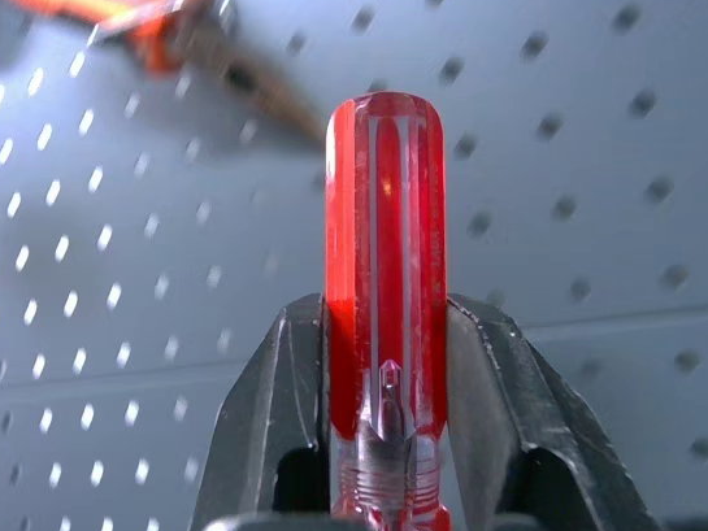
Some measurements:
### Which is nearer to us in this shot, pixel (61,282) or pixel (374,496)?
Pixel (374,496).

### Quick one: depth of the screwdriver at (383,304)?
93 mm.

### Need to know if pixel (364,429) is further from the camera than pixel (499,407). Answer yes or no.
Yes.

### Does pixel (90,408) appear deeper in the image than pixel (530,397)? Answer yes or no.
Yes.

